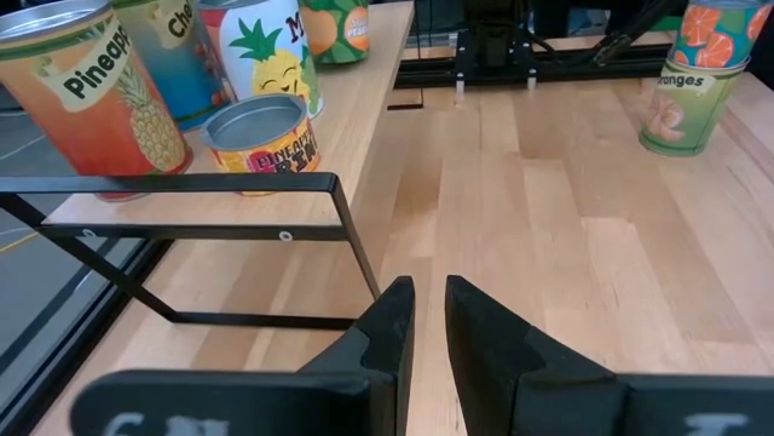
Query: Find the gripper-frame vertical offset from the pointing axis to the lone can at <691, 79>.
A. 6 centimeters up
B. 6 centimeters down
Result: A
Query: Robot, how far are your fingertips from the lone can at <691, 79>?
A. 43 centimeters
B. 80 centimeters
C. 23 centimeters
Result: A
